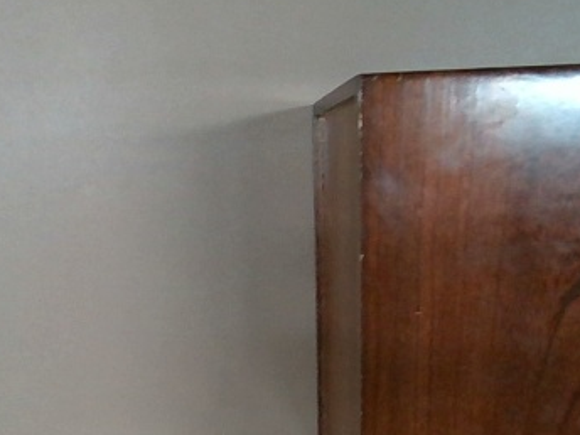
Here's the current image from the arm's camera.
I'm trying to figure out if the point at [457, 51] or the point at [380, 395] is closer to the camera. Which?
the point at [380, 395]
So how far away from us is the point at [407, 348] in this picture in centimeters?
~43.4 centimetres
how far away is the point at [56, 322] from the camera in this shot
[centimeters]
~61.8 centimetres
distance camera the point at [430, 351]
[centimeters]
~43.6 centimetres
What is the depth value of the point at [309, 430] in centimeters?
~65.1 centimetres
